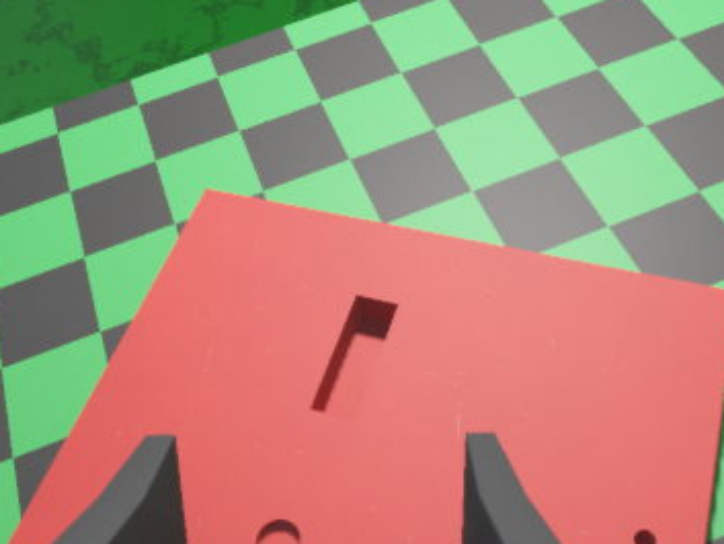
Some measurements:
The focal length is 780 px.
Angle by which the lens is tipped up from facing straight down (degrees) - 36°
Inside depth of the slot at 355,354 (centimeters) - 1.2 cm
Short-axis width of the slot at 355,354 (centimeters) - 1.4 cm
